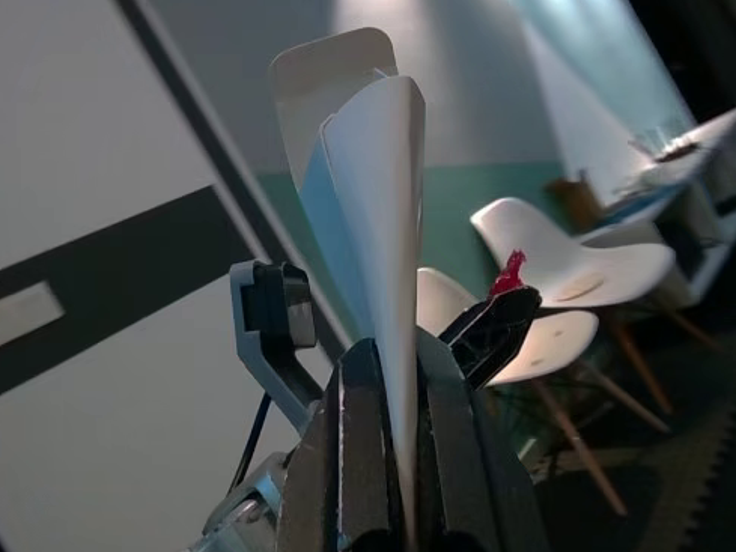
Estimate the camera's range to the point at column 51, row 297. 107.9 centimeters
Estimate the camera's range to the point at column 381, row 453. 7.5 centimeters
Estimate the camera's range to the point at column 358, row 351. 8.8 centimeters
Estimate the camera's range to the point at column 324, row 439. 7.7 centimeters
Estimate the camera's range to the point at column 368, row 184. 9.6 centimeters
